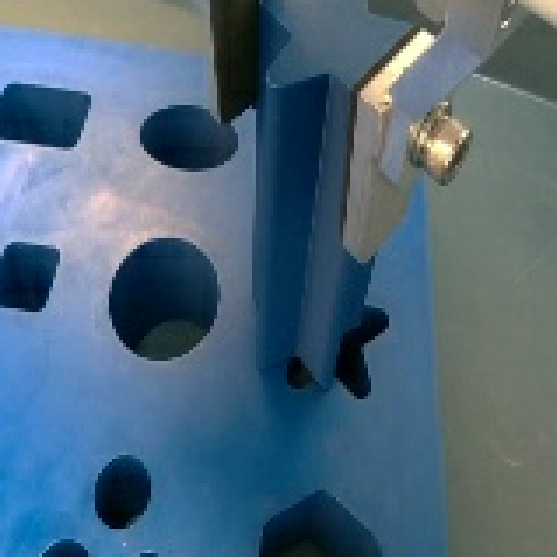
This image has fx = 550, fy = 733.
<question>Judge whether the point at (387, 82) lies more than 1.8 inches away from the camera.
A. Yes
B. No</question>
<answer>A</answer>
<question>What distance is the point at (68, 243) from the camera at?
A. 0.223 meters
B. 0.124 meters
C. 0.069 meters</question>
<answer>A</answer>
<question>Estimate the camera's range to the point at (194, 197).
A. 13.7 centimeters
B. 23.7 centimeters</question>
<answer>B</answer>
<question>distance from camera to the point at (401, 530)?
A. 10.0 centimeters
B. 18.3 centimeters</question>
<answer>B</answer>
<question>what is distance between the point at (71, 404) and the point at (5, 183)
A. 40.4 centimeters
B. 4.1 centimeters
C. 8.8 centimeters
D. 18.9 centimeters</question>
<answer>C</answer>
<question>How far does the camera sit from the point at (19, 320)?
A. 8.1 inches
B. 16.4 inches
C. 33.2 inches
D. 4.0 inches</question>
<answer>A</answer>
